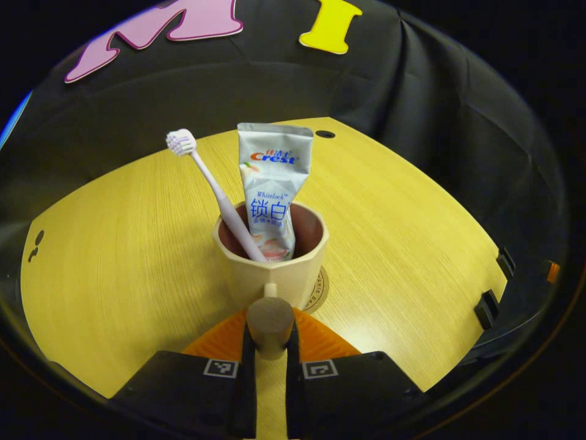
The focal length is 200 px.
Query: What's the z-distance of the round cork coaster @ (320, 291) from the camera? Tell me briefly.
Result: 207 mm.
Query: what is distance of the wooden table @ (127, 245) to the camera
Tell me briefly.
Result: I'd say 210 mm.
Query: Estimate how far from the lens the beige cup @ (271, 269) is. Tell me briefly.
Result: 116 mm.
Query: Estimate the distance between the camera and the white toothpaste tube @ (274, 176). Tell me briefly.
Result: Maybe 118 mm.
Query: How much distance lies between the wooden table @ (127, 245) and the beige cup @ (271, 269), point to point? Tell me briefly.
Result: It comes to 248 mm.
Query: What's the distance between the round cork coaster @ (320, 291) and the white toothpaste tube @ (274, 176)? Tell me briefly.
Result: ~157 mm
Query: I want the one farther from the camera, point (268, 241) or point (281, 151). Tell me briefly.
Result: Point (268, 241) is farther.
Query: Work out how far point (274, 77) is from the camera's viewpoint. Tell me briefly.
Result: 350 mm, roughly.
